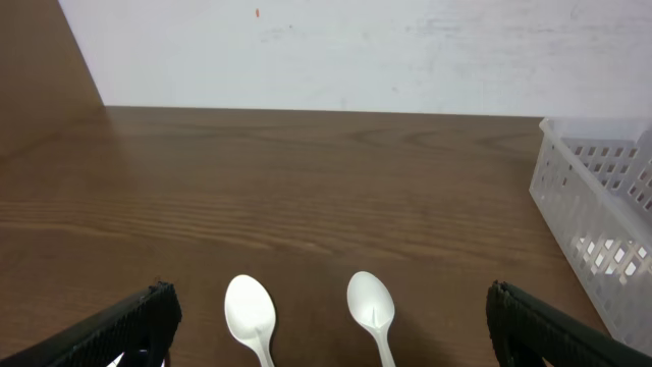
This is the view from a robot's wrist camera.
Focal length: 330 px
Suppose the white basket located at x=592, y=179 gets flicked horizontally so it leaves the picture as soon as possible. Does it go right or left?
Right.
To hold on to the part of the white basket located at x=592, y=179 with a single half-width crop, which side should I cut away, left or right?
Left.
